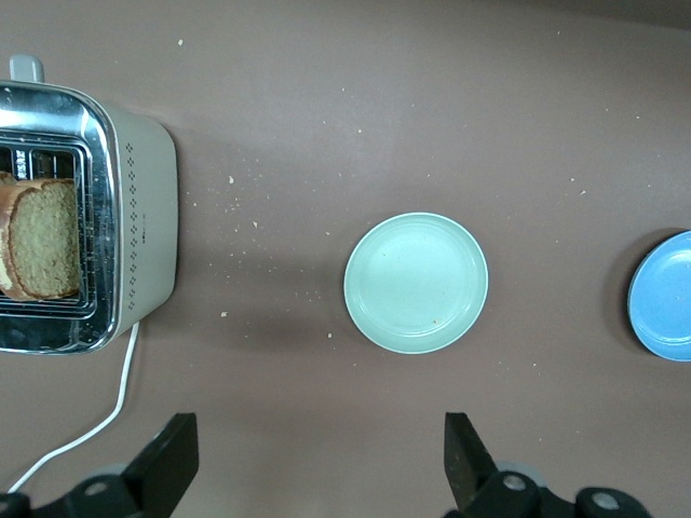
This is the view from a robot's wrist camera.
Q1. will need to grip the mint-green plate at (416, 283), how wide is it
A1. Somewhere near 7.8 inches.

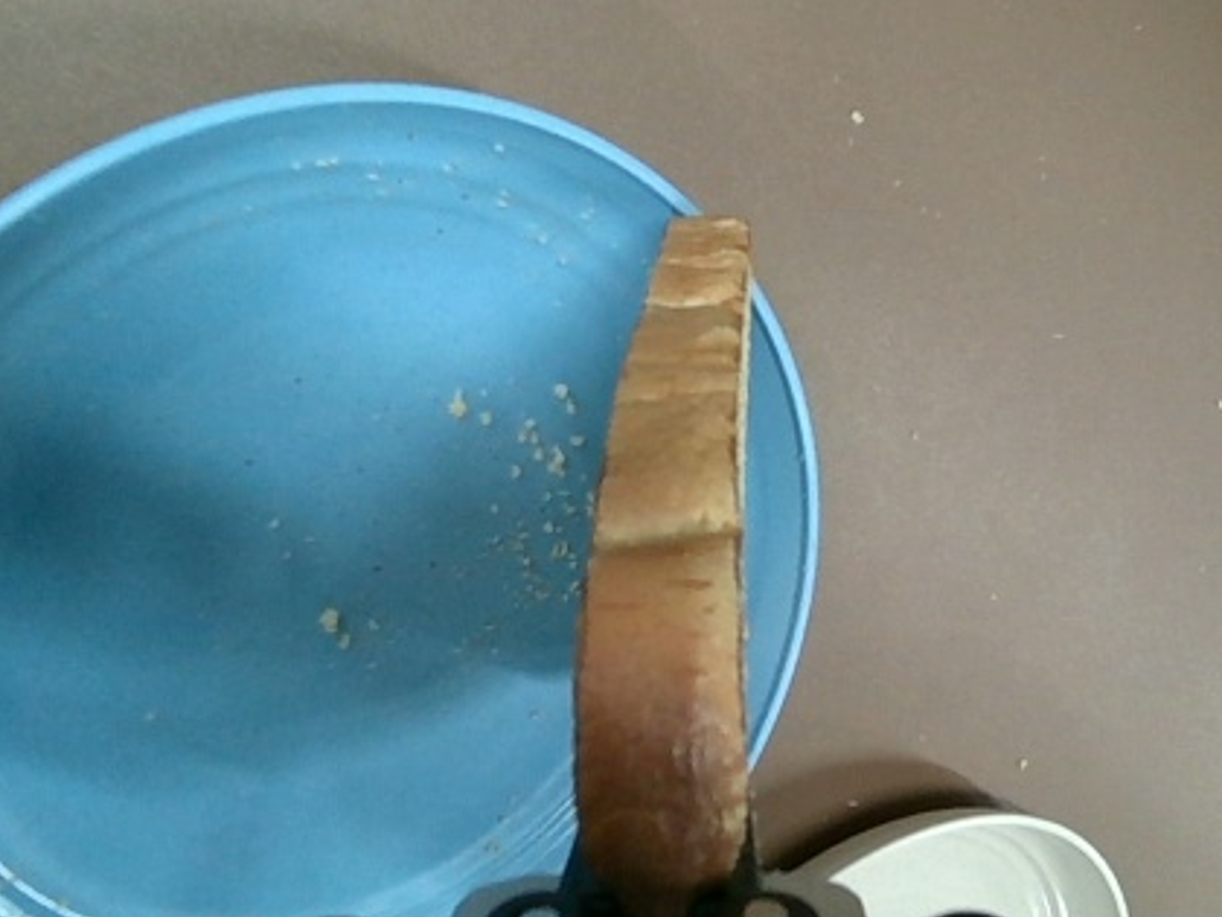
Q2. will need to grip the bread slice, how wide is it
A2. Somewhere near 0.6 inches.

